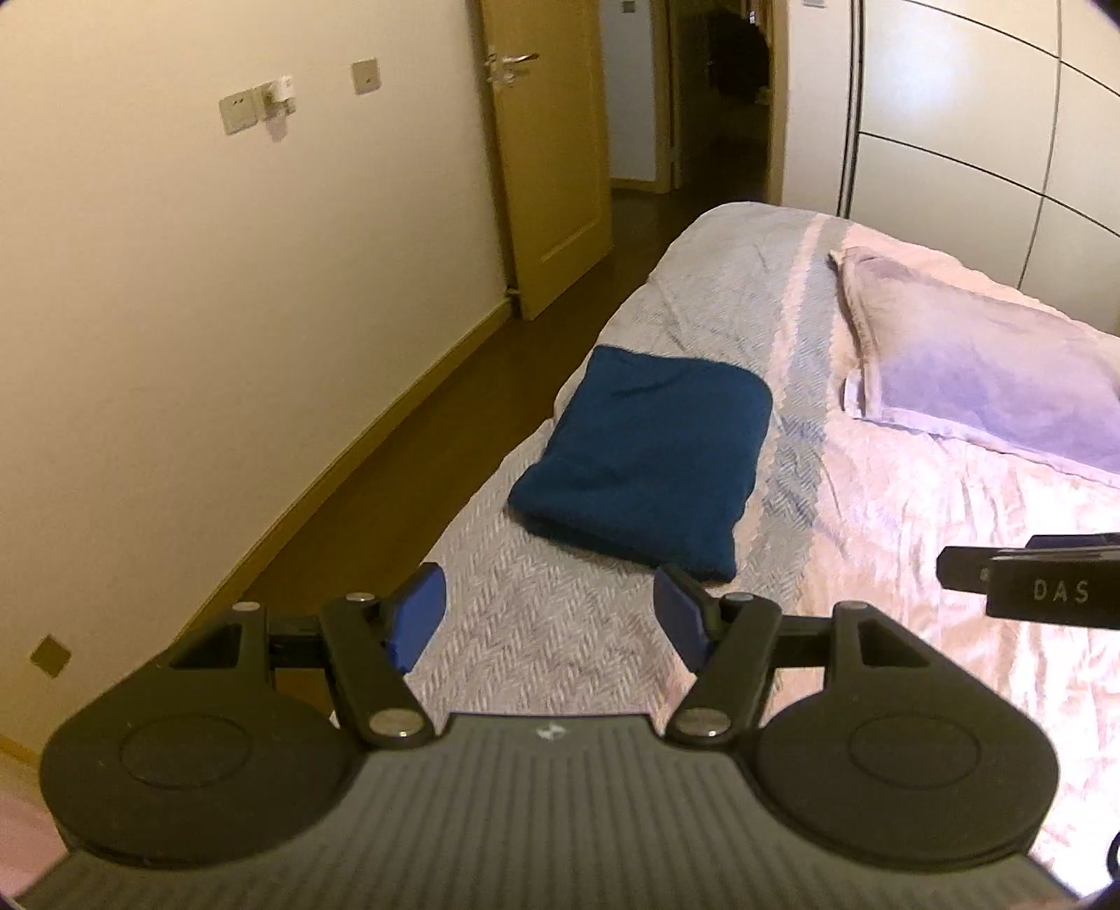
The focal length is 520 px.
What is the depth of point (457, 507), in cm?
137.2
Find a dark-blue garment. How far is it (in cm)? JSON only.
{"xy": [640, 458], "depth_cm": 55.5}
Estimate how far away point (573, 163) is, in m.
1.974
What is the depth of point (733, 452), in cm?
55.1
